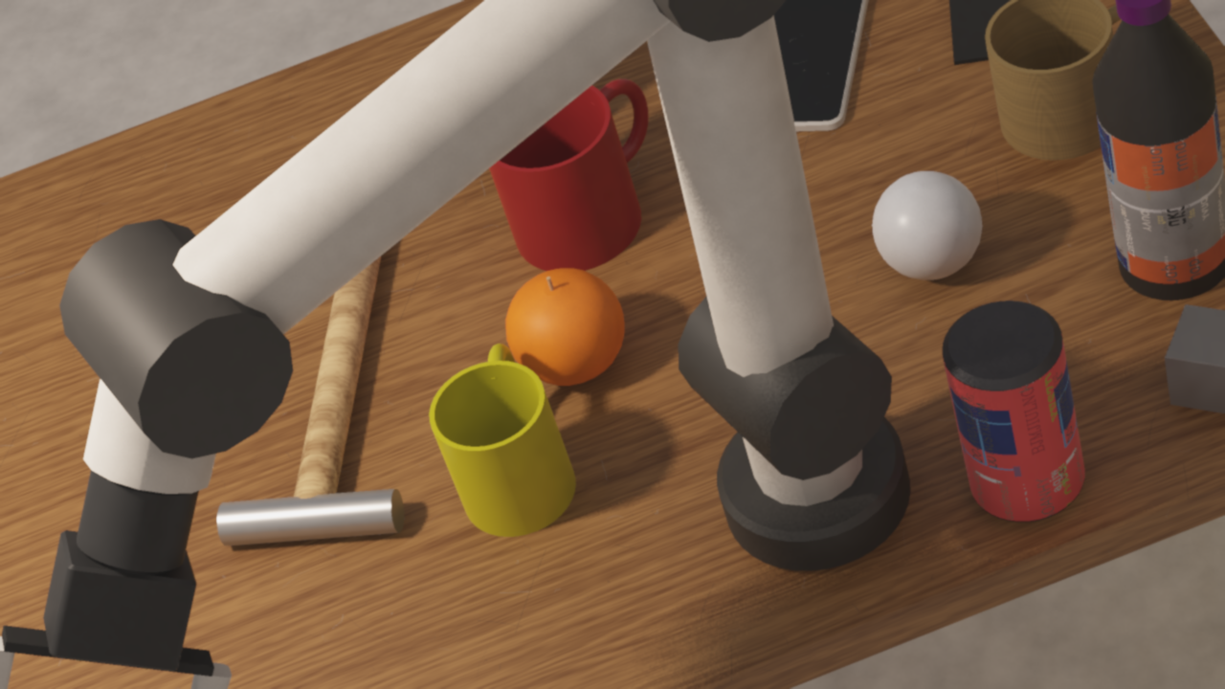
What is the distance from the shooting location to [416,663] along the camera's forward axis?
1712 millimetres

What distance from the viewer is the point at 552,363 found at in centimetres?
179.5

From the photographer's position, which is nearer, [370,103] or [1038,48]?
[370,103]

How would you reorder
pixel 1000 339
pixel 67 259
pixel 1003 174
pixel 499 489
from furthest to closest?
1. pixel 67 259
2. pixel 1003 174
3. pixel 499 489
4. pixel 1000 339

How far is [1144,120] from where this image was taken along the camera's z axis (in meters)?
1.666

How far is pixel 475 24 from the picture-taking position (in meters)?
1.416

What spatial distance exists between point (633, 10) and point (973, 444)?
1.231 feet

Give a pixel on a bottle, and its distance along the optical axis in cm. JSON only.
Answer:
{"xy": [1161, 154], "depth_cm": 168.4}

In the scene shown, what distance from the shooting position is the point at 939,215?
178.0 cm

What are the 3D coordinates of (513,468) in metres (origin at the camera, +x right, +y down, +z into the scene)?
(-0.058, 0.072, 1.719)

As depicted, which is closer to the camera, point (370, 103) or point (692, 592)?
point (370, 103)

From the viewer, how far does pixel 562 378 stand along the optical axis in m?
1.805

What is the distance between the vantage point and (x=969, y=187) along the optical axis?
1.875m

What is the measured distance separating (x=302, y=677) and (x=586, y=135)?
41.7 centimetres

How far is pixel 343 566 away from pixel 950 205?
425mm

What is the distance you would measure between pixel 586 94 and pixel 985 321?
1.219ft

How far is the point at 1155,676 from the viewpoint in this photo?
2353 mm

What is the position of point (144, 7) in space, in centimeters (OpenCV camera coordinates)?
(-51.2, -37.0, 324.1)

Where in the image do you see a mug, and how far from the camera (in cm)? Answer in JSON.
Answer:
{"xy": [576, 191], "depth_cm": 185.3}
